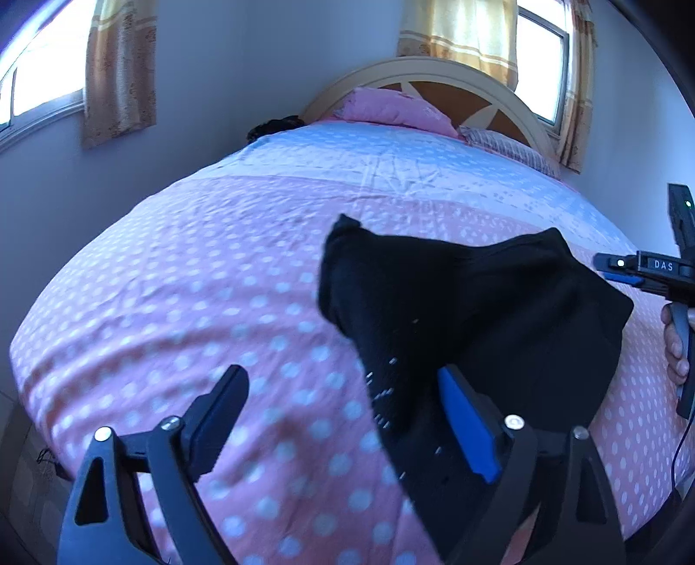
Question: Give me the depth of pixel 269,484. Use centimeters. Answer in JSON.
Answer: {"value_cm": 9.0}

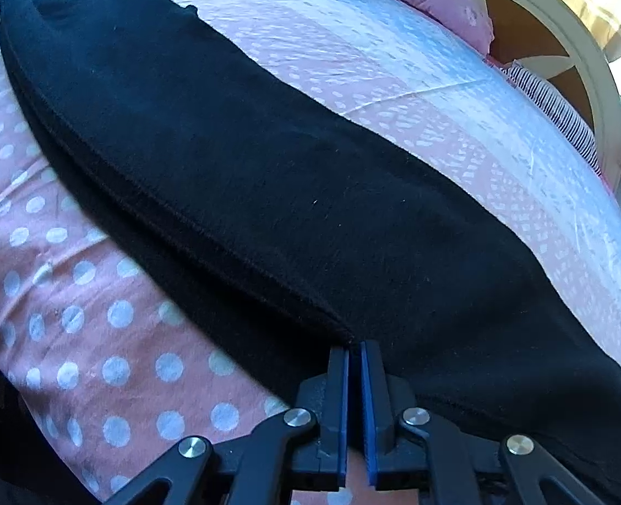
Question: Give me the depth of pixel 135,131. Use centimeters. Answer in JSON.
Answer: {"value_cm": 14.3}

